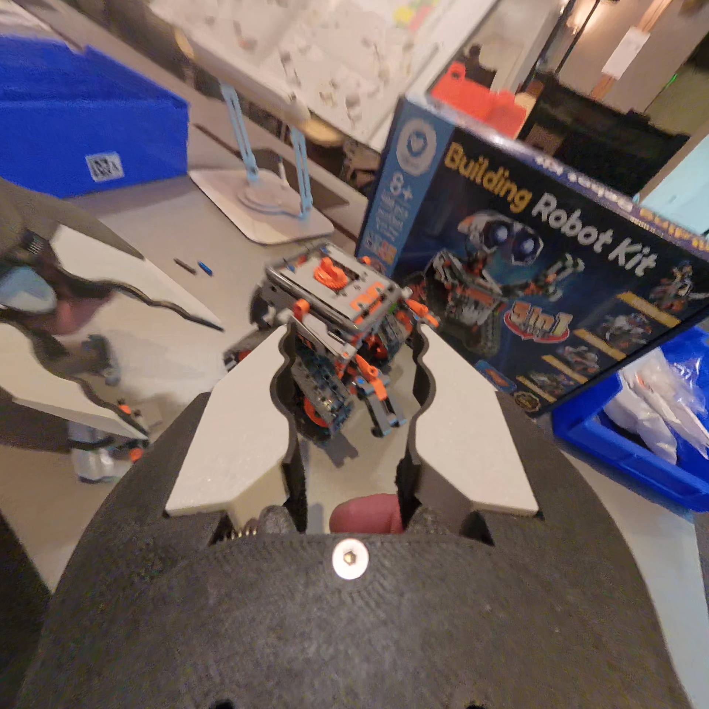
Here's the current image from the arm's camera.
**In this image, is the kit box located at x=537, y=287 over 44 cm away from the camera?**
no

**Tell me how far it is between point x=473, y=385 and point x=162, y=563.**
9 cm

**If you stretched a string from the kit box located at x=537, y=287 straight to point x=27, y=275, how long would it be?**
39 cm

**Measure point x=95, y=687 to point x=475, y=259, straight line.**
35 cm

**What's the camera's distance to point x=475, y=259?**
32 cm

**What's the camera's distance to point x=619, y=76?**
424 cm

